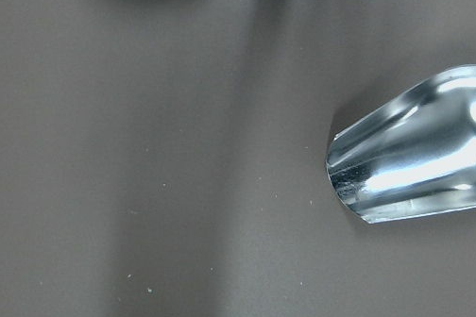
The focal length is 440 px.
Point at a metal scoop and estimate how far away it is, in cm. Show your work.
Position in the image: (459, 142)
Endpoints: (431, 77), (457, 210)
Size in pixels = √((457 − 431)² + (210 − 77)²) = 136 px
Real size ≈ 9.4 cm
Distance = focal length × real size / size in pixels = 440 × 9.4 / 136 = 30.4 cm
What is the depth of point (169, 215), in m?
0.34
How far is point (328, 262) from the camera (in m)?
0.34
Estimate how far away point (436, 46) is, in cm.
33.6
